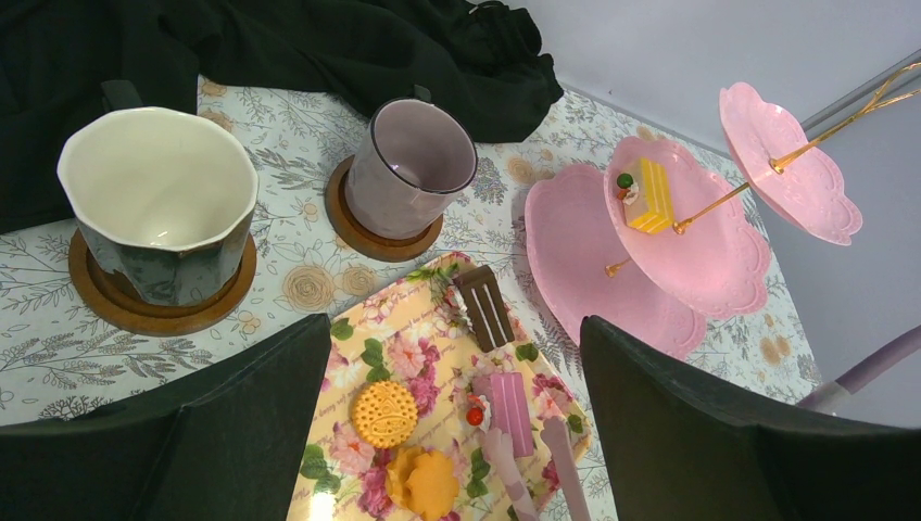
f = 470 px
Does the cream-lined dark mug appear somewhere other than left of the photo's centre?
no
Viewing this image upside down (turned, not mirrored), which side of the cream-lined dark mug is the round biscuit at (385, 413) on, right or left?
left
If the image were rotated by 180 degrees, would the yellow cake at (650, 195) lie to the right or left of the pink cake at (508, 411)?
left
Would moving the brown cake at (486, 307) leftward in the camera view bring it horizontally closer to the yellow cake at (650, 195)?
no
